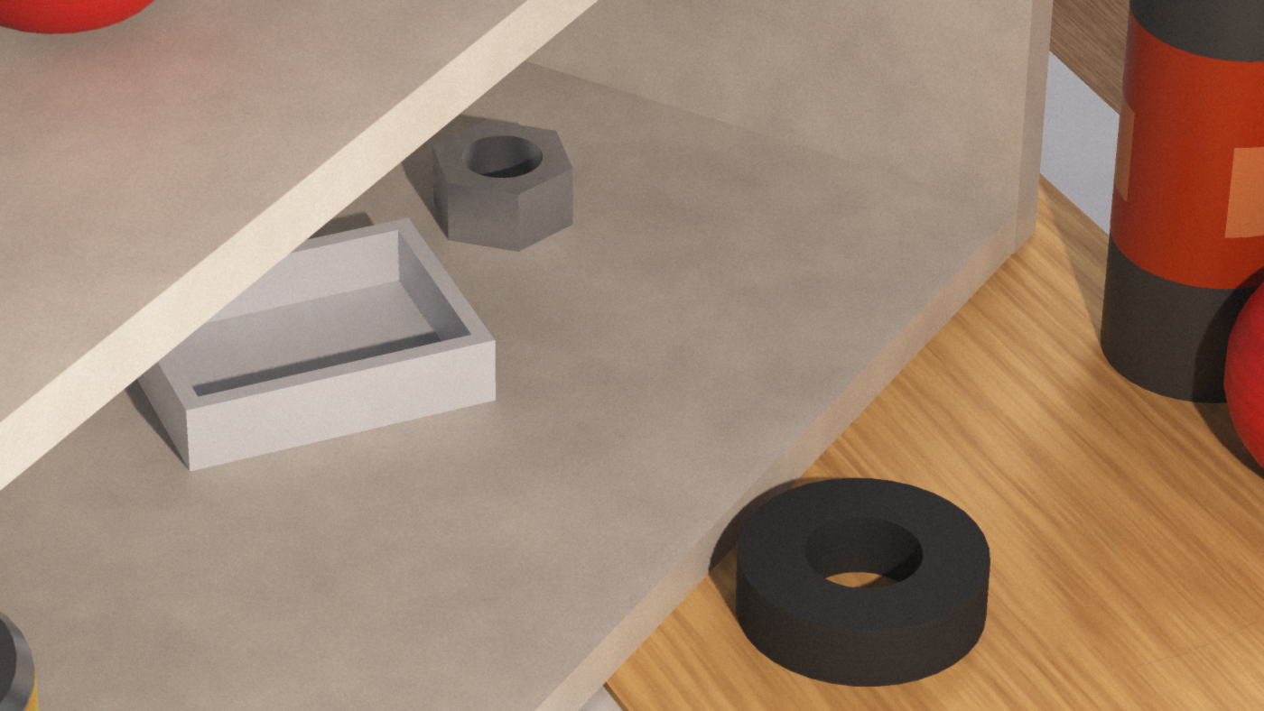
Straight-line distance, the tray at 325,351 to the nut at 502,185: 0.082 m.
Looking through the camera, the nut at 502,185 is about 1.233 m away.
The spot at pixel 577,707 sits 1.084 m from the camera.
The depth of the tray at 325,351 is 1.190 m.
The camera is separated from the spot at pixel 441,491 by 1.140 m.
The distance from the camera to the spot at pixel 403,164 is 1.281 m.
The depth of the spot at pixel 595,662 is 1.086 m.
